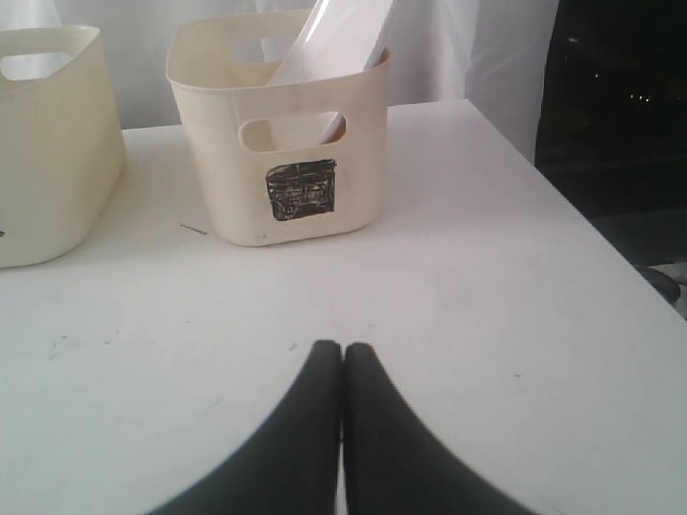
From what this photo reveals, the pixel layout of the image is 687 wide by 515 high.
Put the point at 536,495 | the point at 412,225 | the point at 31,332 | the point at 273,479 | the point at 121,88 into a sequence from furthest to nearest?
the point at 121,88
the point at 412,225
the point at 31,332
the point at 536,495
the point at 273,479

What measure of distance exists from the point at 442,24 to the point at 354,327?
0.549 m

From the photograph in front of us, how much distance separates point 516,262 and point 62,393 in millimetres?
339

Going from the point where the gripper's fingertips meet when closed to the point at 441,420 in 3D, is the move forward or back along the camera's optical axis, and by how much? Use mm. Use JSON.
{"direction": "forward", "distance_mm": 189}

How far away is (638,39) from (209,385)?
1.912 meters

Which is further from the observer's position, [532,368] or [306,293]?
[306,293]

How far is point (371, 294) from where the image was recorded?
40.4 centimetres

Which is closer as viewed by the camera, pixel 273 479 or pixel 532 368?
pixel 273 479

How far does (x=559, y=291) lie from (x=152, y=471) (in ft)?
0.978

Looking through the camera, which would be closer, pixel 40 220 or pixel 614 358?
pixel 614 358

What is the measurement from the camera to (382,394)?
0.300 feet

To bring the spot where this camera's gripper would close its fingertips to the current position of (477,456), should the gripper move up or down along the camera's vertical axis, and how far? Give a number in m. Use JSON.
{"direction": "down", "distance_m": 0.088}

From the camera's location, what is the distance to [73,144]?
45.5 centimetres

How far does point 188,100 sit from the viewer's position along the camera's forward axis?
38.3cm

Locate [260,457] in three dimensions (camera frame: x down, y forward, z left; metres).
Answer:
(0.030, 0.071, 0.011)

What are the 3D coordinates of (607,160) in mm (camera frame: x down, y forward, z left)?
(-273, 1961, -974)

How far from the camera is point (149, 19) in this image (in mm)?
683

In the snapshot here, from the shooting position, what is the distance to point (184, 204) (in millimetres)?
534

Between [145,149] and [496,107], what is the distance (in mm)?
512

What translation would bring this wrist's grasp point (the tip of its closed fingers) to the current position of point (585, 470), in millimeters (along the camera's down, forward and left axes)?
(92, 159, -128)

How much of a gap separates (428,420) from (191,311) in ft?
0.631

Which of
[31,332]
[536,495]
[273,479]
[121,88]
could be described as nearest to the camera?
[273,479]

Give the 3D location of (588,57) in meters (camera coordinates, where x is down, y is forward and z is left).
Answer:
(-0.626, 1.887, -0.872)

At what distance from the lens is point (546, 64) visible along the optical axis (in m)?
0.823

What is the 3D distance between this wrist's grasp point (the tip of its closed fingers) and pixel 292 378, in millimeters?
230

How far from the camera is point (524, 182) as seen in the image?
538 millimetres

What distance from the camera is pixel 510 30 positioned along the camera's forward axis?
74.7 centimetres
